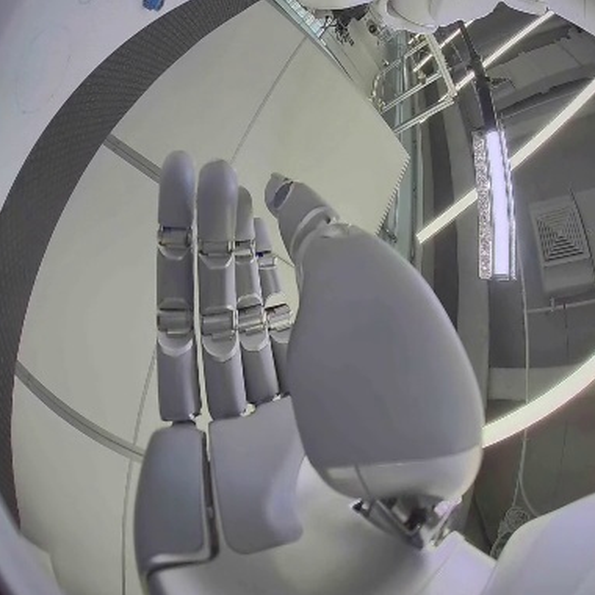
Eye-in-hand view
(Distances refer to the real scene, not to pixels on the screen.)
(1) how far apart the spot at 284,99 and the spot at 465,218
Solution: 2324 mm
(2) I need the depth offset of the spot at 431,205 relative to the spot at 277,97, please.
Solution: 1306 mm
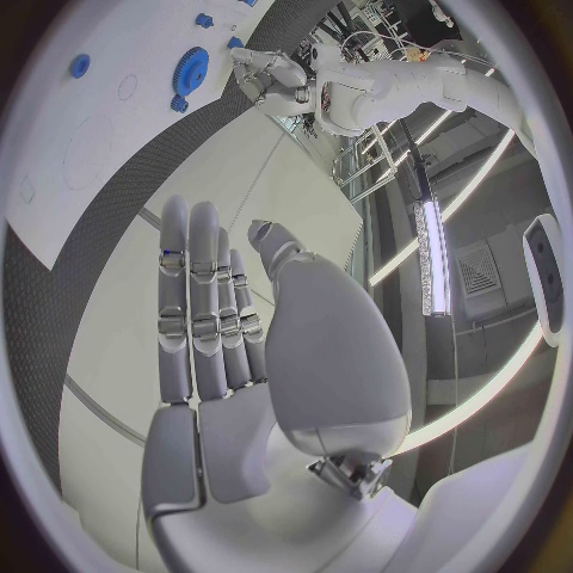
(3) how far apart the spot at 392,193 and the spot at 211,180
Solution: 3126 mm
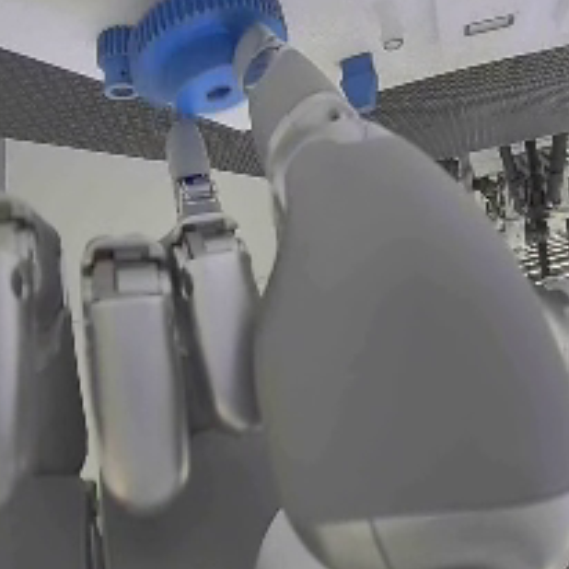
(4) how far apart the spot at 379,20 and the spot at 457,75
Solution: 126 mm
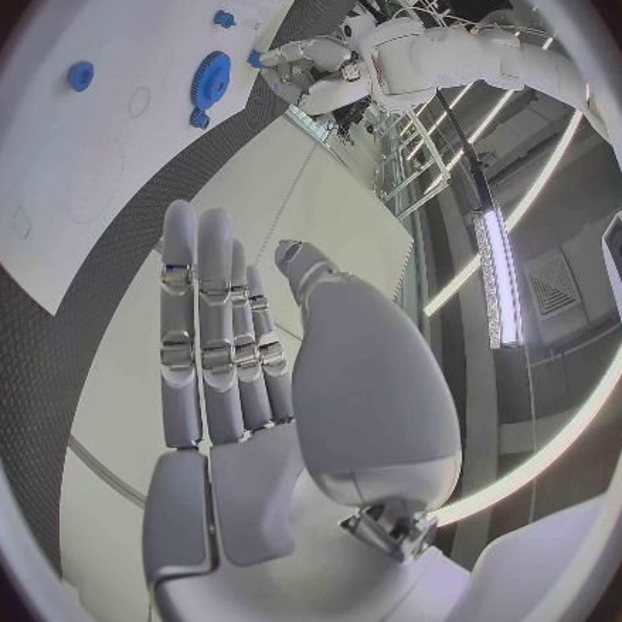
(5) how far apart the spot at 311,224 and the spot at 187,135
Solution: 1046 mm
